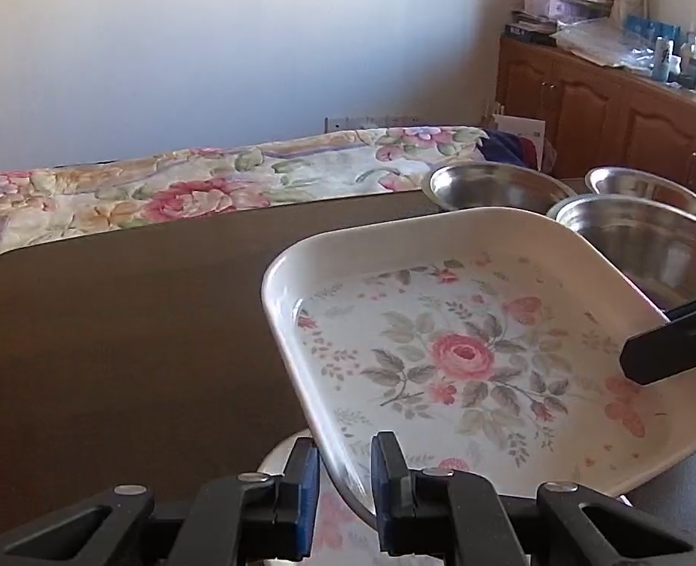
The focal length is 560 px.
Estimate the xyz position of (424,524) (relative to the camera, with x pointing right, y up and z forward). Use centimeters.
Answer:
(1.3, -4.0, 8.7)

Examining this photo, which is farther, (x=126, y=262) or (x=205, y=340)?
(x=126, y=262)

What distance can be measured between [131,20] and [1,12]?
496 mm

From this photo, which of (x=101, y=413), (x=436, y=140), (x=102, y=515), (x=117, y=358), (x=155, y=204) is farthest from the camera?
(x=436, y=140)

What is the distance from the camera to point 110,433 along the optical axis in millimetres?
257

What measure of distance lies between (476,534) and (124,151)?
2.138 m

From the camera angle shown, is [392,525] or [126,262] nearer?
[392,525]

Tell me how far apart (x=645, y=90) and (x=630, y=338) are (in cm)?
161.3

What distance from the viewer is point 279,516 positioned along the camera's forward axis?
0.315 ft

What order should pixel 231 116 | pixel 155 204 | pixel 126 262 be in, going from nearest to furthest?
pixel 126 262 → pixel 155 204 → pixel 231 116

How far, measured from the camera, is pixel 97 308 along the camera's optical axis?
0.348m

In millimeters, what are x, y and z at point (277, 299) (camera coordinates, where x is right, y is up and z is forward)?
(-25, -6, 200)

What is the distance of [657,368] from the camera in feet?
0.613

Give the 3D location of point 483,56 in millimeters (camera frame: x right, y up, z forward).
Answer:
(568, 958, 2182)

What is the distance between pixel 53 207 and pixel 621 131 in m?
1.630

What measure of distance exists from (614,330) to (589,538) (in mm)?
164

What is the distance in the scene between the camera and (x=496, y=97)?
228.4 cm

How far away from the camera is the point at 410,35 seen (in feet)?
6.753

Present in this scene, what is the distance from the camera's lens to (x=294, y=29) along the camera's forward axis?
1925 mm

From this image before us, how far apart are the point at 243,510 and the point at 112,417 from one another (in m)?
0.206

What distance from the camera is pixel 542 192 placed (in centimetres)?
44.3

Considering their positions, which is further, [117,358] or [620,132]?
[620,132]

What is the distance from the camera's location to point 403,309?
8.65 inches
